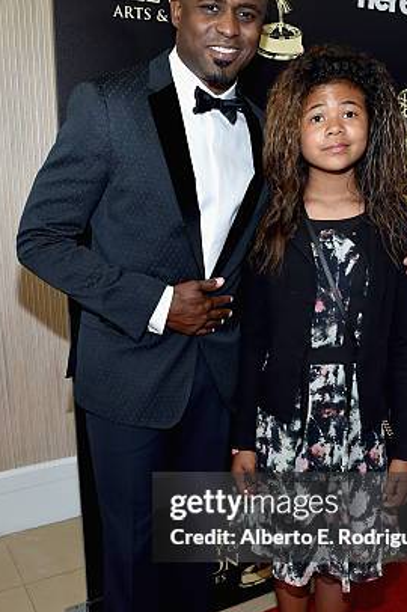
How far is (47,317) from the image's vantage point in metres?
2.88

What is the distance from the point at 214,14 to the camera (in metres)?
1.53

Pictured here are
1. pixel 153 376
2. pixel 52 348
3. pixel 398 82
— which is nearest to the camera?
pixel 153 376

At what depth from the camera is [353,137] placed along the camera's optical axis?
1.62 metres

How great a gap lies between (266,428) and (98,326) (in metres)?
0.51

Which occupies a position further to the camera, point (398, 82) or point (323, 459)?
point (398, 82)

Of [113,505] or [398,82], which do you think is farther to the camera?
[398,82]

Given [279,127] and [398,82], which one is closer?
[279,127]

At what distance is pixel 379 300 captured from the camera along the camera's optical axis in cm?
169

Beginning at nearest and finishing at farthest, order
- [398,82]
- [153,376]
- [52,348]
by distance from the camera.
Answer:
1. [153,376]
2. [398,82]
3. [52,348]

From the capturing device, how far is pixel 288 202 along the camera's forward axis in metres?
1.68

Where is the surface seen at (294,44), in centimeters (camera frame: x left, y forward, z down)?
(-27, 212, -75)

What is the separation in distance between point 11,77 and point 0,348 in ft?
3.30

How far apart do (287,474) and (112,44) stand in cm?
118

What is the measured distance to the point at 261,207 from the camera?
174 centimetres

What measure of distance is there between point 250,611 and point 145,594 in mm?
874

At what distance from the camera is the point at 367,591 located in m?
2.55

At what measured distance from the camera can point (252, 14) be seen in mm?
1542

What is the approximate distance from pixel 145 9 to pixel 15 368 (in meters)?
1.54

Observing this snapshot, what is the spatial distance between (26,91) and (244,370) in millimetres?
1432

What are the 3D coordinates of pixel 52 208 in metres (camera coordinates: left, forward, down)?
(0.32, 1.52, -0.20)

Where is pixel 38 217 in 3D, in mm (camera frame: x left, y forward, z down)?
(348, 1532, -184)

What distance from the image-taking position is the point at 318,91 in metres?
1.63
